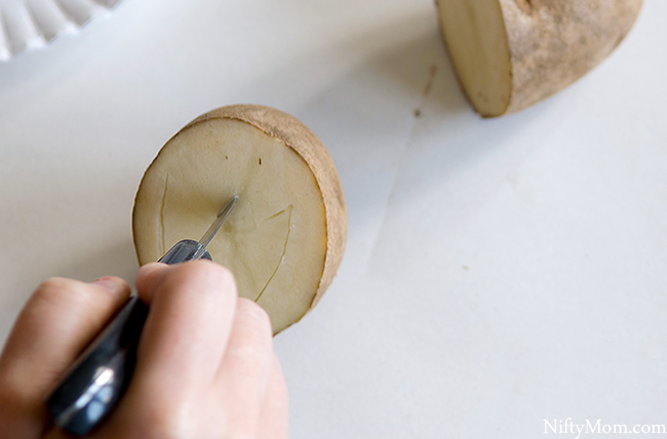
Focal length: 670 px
Checking: how far is the spot at pixel (78, 342) from my camera right now? [millimeters] Format: JSON
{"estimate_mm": 238}
Checking: how far is the black knife handle near (108, 360) from my camera right now? [millimeters] Format: JSON
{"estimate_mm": 218}
Checking: how far is the spot at pixel (159, 366) from my camera right now? [millimeters] Format: JSON
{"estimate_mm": 220}
Checking: how far is the spot at pixel (209, 323) from my camera right now? [millimeters] Format: JSON
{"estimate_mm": 234}
Checking: how far is the spot at pixel (83, 318) from my camera right now? [millimeters] Format: JSON
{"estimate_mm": 241}
